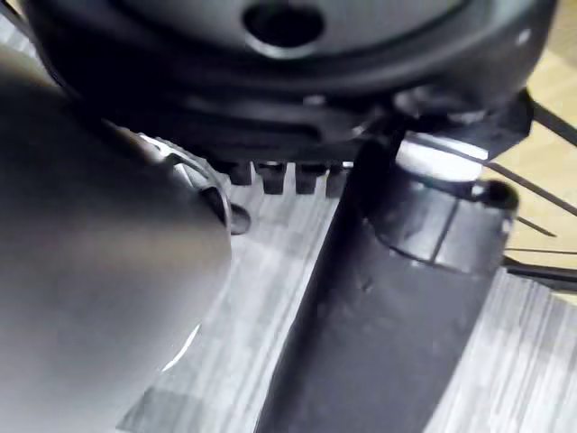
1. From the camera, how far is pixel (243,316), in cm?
About 63.1 centimetres.
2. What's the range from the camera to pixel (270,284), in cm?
About 63.8 centimetres.
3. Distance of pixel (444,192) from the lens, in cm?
About 4.6 centimetres.
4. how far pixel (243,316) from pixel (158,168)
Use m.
About 0.594 metres.
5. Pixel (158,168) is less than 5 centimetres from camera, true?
No.
